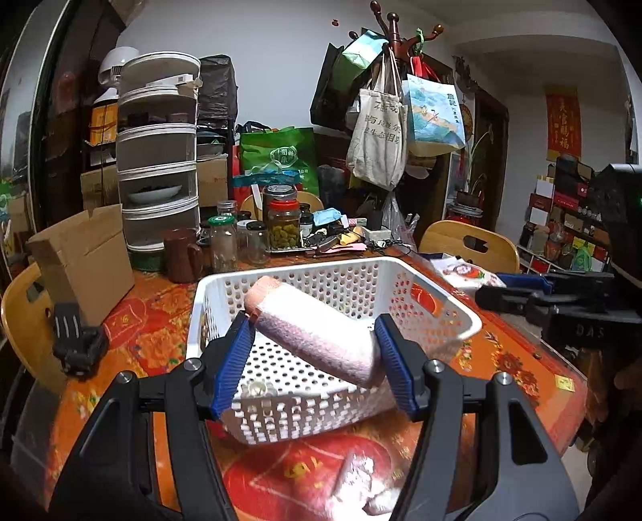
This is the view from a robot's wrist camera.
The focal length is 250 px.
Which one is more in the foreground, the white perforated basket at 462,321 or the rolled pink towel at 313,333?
Closer: the rolled pink towel
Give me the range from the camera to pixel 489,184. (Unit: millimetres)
It's 2404 mm away.
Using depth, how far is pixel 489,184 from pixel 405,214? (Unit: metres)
Somewhere around 2.257 m.
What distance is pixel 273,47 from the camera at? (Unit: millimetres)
Roughly 1145 mm.
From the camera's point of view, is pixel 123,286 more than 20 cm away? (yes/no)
Yes
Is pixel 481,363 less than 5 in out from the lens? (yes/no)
No
